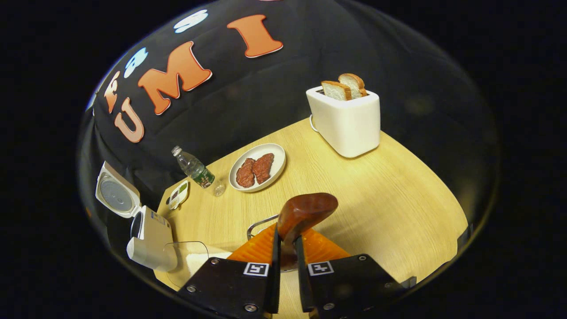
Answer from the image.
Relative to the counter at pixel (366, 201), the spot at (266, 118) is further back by 36.0 cm.
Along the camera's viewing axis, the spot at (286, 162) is 41.3 cm out.
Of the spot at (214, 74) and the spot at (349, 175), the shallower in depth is the spot at (349, 175).
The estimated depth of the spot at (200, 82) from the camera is 41.3 cm.
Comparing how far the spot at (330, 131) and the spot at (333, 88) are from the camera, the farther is the spot at (330, 131).
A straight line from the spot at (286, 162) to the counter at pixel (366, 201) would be 25.2 cm long.
